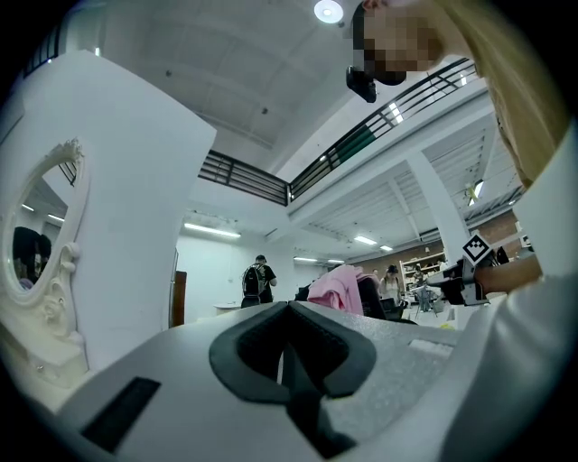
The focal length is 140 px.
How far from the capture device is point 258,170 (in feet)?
10.674

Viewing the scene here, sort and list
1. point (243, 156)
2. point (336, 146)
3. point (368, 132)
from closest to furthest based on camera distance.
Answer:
point (368, 132), point (336, 146), point (243, 156)

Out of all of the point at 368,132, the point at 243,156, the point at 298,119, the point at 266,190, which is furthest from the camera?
the point at 243,156

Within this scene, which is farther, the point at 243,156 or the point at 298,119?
the point at 243,156

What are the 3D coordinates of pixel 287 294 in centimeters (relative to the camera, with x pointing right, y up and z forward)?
(-5.9, -198.2, 403.6)

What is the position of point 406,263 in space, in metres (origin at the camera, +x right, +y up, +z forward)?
(5.102, -1.380, 4.787)

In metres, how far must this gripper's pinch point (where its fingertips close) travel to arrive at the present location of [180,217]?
0.680

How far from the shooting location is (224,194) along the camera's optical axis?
2460mm

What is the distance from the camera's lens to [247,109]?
348.2cm

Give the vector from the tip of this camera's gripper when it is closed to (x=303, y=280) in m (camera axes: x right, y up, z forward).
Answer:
(0.593, -1.994, 5.392)

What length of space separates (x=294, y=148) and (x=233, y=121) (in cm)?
243.5

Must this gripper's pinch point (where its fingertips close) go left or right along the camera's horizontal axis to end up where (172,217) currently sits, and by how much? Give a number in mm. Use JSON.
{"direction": "left", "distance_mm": 531}

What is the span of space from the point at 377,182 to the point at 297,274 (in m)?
4.517

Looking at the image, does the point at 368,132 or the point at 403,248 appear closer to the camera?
the point at 368,132

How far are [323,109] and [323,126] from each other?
866 millimetres

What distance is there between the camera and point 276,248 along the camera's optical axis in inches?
170.32

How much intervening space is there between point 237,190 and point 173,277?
92.90 inches

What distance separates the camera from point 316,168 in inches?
118.33

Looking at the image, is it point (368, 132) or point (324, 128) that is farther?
point (324, 128)

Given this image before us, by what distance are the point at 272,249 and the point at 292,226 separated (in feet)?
4.599

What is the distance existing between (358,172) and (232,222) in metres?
2.863

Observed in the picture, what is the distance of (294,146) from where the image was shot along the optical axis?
158.09 inches

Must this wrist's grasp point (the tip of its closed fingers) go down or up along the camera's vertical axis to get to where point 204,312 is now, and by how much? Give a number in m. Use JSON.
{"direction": "down", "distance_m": 1.718}

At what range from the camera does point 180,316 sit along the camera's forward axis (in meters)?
1.355

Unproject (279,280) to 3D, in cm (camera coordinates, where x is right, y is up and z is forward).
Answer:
(-30.5, -149.1, 401.3)

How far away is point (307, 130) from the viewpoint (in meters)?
3.528

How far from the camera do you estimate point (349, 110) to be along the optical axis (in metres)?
3.175
